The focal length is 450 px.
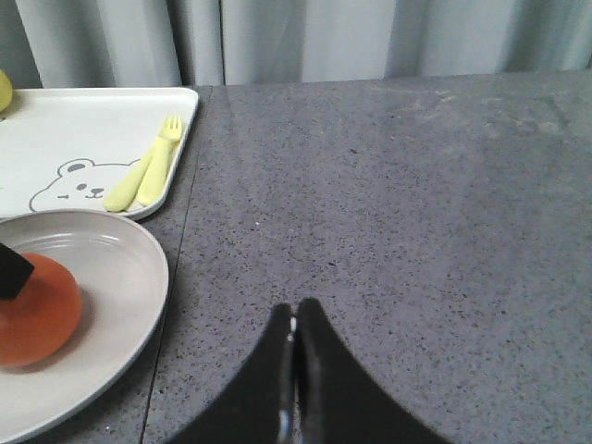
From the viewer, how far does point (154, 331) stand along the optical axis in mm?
317

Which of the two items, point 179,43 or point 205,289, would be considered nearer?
point 205,289

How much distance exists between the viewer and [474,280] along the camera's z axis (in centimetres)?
34.7

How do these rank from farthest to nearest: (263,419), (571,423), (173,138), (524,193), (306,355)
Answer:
(173,138)
(524,193)
(571,423)
(306,355)
(263,419)

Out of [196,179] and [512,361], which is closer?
[512,361]

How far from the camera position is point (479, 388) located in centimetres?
27.9

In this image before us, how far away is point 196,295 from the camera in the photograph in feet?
1.118

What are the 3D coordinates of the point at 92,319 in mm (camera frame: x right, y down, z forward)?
(-143, 77, 325)

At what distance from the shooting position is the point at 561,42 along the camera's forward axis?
666 mm

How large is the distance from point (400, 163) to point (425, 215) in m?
0.087

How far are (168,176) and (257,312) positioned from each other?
18.2 centimetres

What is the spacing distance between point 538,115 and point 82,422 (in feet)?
1.847

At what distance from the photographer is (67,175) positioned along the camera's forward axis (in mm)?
463

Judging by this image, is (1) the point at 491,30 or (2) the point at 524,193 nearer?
(2) the point at 524,193

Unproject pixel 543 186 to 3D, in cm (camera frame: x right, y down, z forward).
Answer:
(24.0, -2.4, 44.1)

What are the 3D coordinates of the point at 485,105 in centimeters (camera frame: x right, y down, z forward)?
(24.1, -13.2, 57.7)

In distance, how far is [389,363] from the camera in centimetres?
29.4

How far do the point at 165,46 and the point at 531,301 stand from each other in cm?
53.0

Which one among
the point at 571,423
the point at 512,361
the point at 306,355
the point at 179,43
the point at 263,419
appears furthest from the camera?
the point at 179,43

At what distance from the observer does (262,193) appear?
439mm

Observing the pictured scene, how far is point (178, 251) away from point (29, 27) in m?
0.419

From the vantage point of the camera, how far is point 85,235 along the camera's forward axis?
379 mm

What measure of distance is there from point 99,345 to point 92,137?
295 mm
